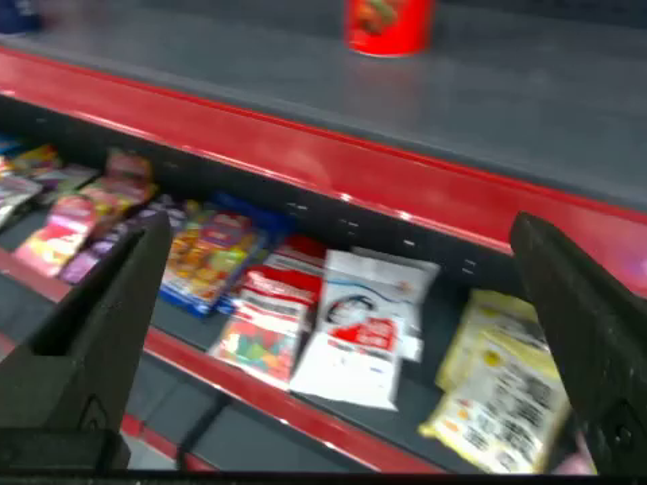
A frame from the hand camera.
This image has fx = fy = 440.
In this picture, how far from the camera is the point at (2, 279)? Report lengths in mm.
1227 mm

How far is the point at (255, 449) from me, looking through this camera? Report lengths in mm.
923 mm

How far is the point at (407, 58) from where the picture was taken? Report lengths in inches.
14.6 in

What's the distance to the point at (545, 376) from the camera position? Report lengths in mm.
594 mm

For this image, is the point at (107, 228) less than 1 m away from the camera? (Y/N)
Y

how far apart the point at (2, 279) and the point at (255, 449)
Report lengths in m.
0.894 m

